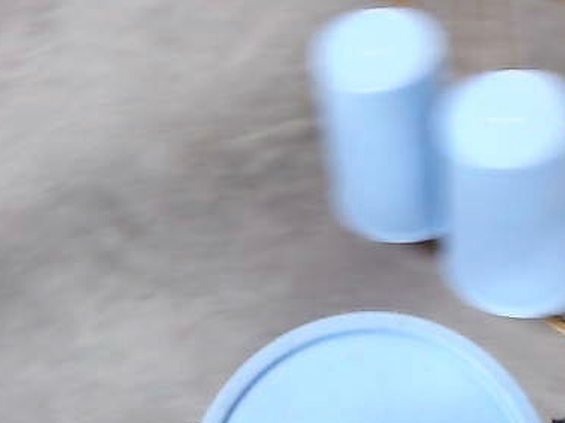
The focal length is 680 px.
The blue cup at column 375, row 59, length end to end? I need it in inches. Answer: 4.9
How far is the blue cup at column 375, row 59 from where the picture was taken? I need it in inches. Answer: 12.6
